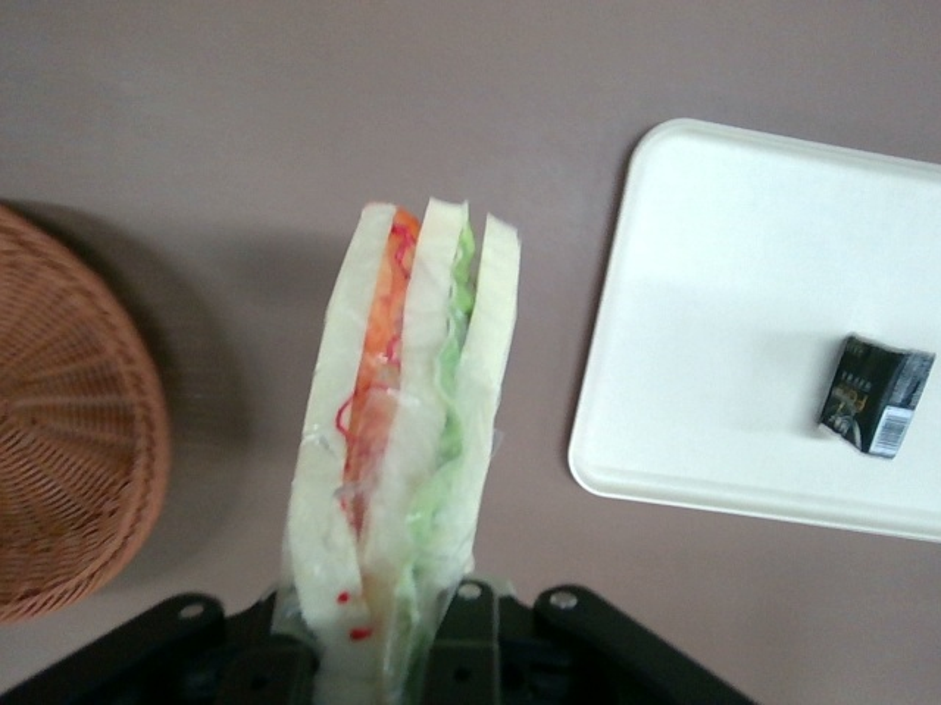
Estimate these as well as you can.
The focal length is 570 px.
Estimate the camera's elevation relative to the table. The camera is 39.6 centimeters above the table.
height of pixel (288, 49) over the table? Relative to the table, the height of pixel (288, 49) is 0.0 centimeters.
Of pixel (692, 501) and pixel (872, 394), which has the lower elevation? Of pixel (692, 501) and pixel (872, 394), pixel (692, 501) is lower.
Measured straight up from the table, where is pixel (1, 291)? Relative to the table, the height of pixel (1, 291) is 1.5 centimeters.
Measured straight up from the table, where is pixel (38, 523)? Measured up from the table, pixel (38, 523) is at 1.5 centimeters.
